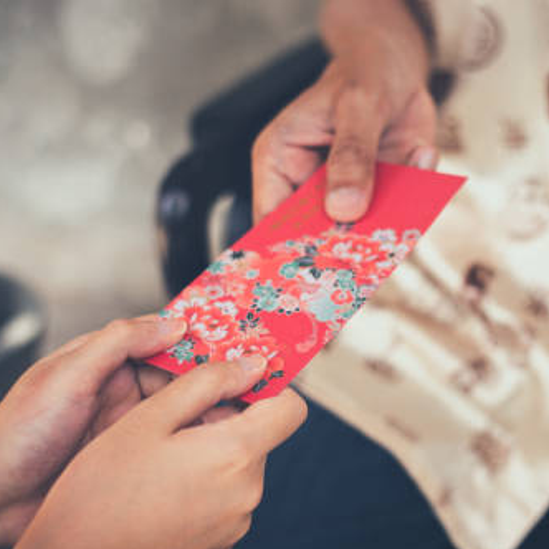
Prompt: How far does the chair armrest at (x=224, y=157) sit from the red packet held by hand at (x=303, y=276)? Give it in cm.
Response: 16.3

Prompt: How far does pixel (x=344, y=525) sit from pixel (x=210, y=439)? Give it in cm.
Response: 21.4

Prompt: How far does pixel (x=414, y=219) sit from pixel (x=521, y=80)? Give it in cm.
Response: 19.1

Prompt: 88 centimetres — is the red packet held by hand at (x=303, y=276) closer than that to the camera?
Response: Yes

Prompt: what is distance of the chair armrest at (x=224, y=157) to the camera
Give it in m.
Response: 0.573

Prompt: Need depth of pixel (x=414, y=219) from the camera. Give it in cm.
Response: 47.8

